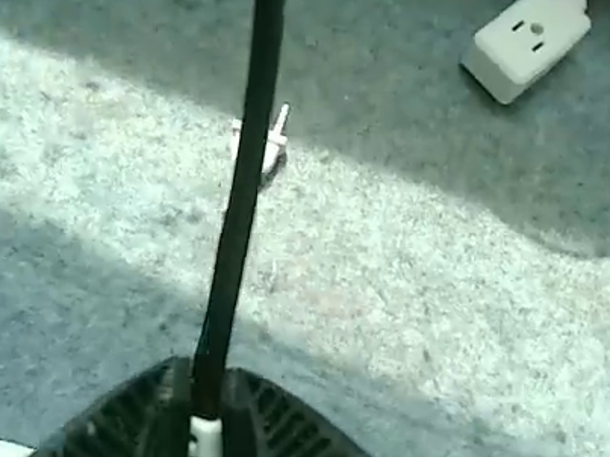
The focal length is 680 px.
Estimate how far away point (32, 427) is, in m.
0.270
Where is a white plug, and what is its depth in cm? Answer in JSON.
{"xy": [513, 52], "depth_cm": 28.5}
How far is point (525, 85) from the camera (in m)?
0.287
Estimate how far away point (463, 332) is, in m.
0.280
